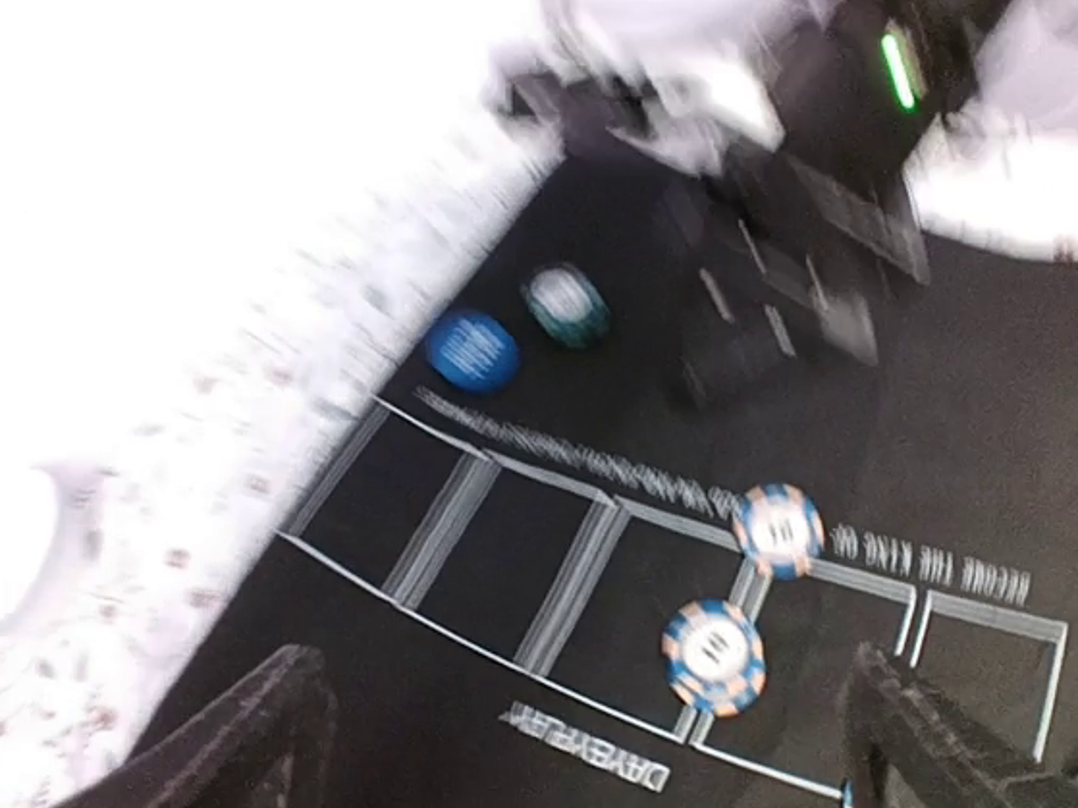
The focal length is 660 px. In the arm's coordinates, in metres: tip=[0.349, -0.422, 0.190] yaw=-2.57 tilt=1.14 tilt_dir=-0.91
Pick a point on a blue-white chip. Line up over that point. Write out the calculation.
Blue-white chip: pixel (712, 645)
Where the gripper would land: (669, 763)
Error right in the image ≈ 0.021 m
Error up in the image ≈ 0.051 m
Image right, in the arm's axes = (cos(yaw), sin(yaw)) = (cos(-2.57), sin(-2.57)) = (-0.841, -0.541)
Image up, in the arm's axes = (-sin(yaw), cos(yaw)) = (0.541, -0.841)
Move = error right · image right + error up · image up = 0.021 · (-0.841, -0.541) + 0.051 · (0.541, -0.841) = (0.010, -0.054) m
Goal = tip + move = (0.349, -0.422) + (0.010, -0.054) = (0.359, -0.476) m
Distance to move = √(0.010² + (-0.054)²) = 0.055 m
Lined up before moving (within 0.02 m)? 0.055 ≥ 0.02, so no
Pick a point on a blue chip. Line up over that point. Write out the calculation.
Blue chip: pixel (471, 351)
Where the gripper would land: (669, 763)
Error right in the image ≈ -0.102 m
Error up in the image ≈ 0.227 m
Image right, in the arm's axes = (cos(yaw), sin(yaw)) = (cos(-2.57), sin(-2.57)) = (-0.841, -0.541)
Image up, in the arm's axes = (-sin(yaw), cos(yaw)) = (0.541, -0.841)
Move = error right · image right + error up · image up = -0.102 · (-0.841, -0.541) + 0.227 · (0.541, -0.841) = (0.209, -0.136) m
Goal = tip + move = (0.349, -0.422) + (0.209, -0.136) = (0.558, -0.558) m
Distance to move = √(0.209² + (-0.136)²) = 0.249 m
Lined up before moving (within 0.02 m)? 0.249 ≥ 0.02, so no
